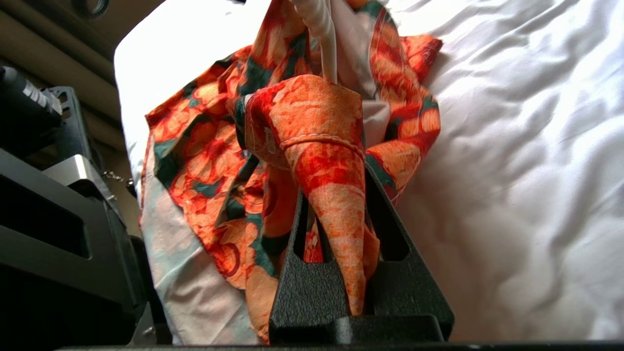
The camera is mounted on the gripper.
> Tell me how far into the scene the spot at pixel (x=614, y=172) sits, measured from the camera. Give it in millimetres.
about 263 millimetres
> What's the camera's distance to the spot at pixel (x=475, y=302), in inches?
about 10.5 inches
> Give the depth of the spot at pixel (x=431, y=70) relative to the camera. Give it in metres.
about 0.369 metres
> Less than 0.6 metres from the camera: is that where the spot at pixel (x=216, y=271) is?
yes
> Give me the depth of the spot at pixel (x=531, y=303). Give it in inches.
about 9.9 inches
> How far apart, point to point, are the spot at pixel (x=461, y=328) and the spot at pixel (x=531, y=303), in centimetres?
about 5.9 centimetres
